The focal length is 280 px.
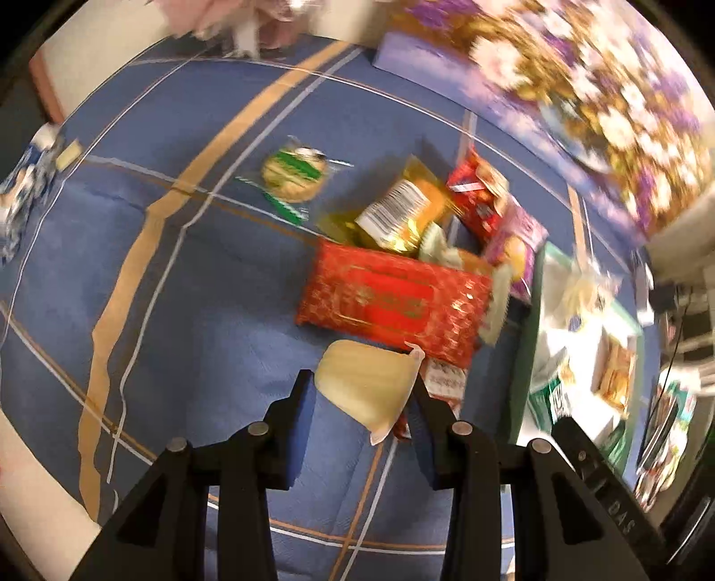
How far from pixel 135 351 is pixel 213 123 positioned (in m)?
0.236

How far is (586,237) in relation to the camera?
0.308 m

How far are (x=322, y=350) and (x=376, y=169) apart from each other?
173 millimetres

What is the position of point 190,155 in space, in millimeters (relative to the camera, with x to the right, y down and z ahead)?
(-161, -146, 201)

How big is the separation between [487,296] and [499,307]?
0.033 m

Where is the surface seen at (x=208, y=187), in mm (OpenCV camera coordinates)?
(-129, -104, 198)

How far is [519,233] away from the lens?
215 mm

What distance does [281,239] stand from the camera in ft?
0.663

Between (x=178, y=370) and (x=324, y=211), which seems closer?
(x=178, y=370)

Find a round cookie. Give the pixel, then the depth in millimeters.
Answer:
(293, 172), 196 millimeters

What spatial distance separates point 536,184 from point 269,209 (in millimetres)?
350

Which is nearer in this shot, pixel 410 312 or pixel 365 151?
pixel 410 312

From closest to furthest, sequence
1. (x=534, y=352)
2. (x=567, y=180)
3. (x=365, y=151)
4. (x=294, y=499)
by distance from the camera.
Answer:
(x=294, y=499) < (x=534, y=352) < (x=365, y=151) < (x=567, y=180)

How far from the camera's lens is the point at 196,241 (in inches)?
7.33

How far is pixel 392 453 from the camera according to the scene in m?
0.183

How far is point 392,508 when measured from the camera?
171mm

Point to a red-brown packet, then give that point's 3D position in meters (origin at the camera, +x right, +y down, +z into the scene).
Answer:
(443, 380), at (0.060, 0.051, 0.180)

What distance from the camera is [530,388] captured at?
201 mm

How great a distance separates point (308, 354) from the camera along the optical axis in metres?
0.187

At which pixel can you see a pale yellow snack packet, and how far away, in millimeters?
(367, 385), 104 millimeters
